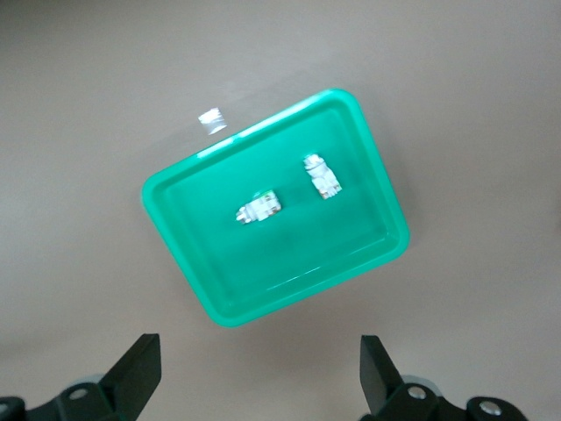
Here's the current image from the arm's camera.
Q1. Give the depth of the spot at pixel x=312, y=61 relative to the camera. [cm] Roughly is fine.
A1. 49 cm

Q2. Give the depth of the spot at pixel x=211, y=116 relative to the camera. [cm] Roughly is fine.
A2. 50 cm

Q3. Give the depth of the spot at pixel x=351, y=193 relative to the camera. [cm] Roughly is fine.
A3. 51 cm

